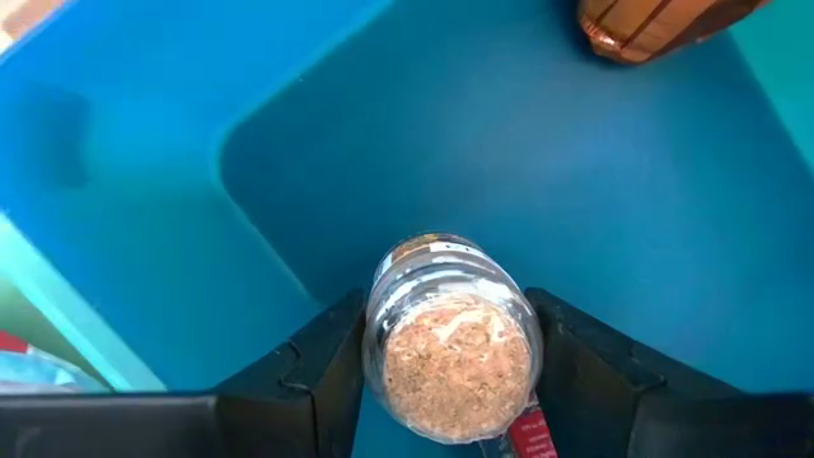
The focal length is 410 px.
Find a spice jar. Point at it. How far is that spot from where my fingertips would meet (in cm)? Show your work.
Where the fingertips would meet: at (448, 305), depth ~ 11.0 cm
Spice jar: at (453, 335), depth ~ 7.9 cm
Forward = object depth - fingertip depth = 7.9 - 11.0 = -3.1 cm
Right of the fingertips ~ -0.2 cm
Down from the fingertips ~ 0.1 cm
Straight-line distance = sqrt(forward**2 + right**2 + down**2) = sqrt((-3.1)**2 + (-0.2)**2 + 0.1**2) = 3.1 cm
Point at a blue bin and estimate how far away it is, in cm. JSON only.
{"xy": [244, 138], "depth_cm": 13.4}
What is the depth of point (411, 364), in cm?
7.9
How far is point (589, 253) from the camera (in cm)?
14.3
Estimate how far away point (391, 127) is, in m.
0.13
